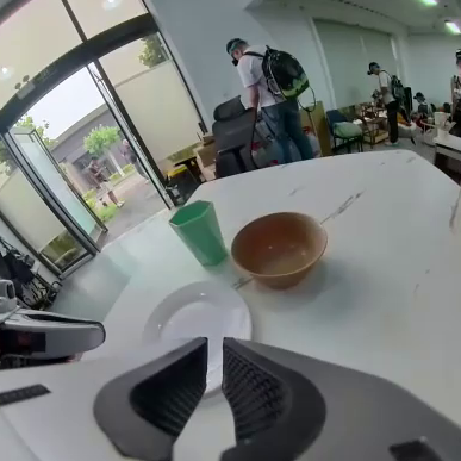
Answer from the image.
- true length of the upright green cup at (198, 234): 4.2 in
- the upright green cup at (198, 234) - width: 2.2 in
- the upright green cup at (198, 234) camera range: 9.8 in
